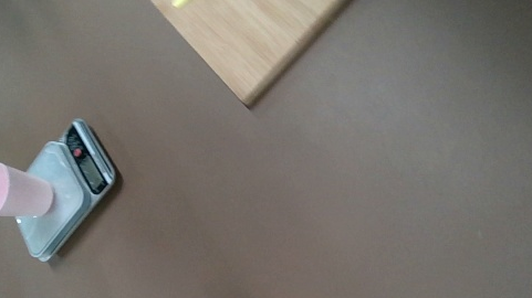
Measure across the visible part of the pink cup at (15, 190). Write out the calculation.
True size ≈ 6.8 cm
Edge pixels: (15, 216), (16, 169)
Size in pixels = √((16 − 15)² + (216 − 169)²) = 47 px
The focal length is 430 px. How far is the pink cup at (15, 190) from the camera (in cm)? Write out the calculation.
Distance from the camera = focal length × true size / size in pixels = 430 × 6.8 / 47 = 62.2 cm
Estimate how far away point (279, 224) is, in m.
0.487
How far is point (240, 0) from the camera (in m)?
0.540
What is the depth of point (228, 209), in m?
0.528
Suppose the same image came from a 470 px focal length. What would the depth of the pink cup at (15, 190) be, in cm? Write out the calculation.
Distance from the camera = focal length × true size / size in pixels = 470 × 6.8 / 47 = 68.0 cm
